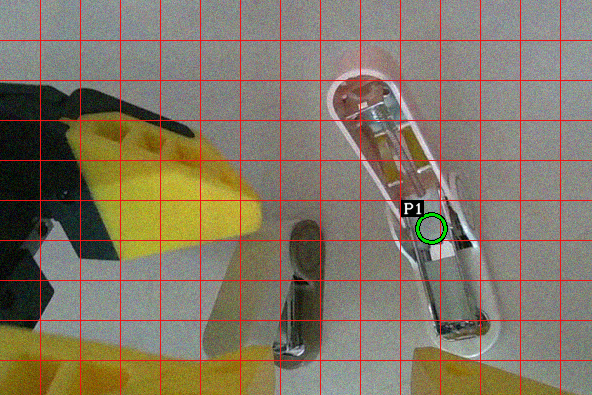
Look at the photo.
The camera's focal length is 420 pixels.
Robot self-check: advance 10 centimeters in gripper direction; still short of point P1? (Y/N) N
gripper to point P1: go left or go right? right
